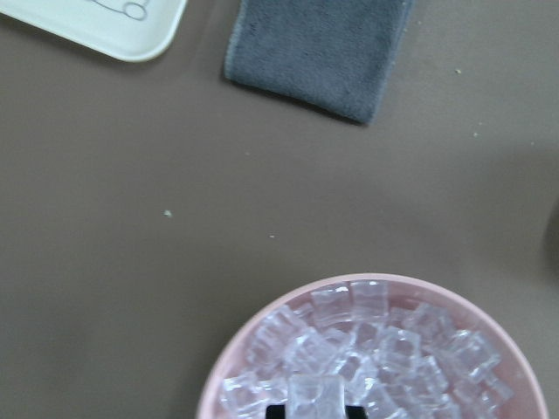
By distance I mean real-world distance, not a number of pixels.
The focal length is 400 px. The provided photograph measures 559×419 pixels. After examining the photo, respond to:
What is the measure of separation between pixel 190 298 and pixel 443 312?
0.197 metres

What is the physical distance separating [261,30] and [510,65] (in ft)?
0.677

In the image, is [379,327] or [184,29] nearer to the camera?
[379,327]

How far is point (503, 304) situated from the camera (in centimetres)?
32.8

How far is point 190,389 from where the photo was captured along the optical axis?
0.339m

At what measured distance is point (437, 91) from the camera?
33.1 cm

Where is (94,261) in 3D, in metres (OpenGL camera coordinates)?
(-0.158, -0.045, -0.344)

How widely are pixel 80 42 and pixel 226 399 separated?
12.06 inches

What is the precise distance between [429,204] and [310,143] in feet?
0.362

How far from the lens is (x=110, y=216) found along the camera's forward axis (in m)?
0.344

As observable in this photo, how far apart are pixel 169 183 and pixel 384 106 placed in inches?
7.52

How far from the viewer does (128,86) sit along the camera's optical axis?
0.345 m

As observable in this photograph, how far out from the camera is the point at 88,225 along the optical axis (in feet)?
1.131

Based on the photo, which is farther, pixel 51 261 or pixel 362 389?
pixel 51 261

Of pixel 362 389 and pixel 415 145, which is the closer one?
pixel 362 389

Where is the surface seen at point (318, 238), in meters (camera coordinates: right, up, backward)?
(0.031, -0.025, -0.337)

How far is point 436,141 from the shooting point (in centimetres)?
33.2

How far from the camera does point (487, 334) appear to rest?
0.261 meters

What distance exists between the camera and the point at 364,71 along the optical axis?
1.062ft

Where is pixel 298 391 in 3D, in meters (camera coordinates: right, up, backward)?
(0.006, -0.067, -0.148)

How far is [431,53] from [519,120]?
3.54 inches
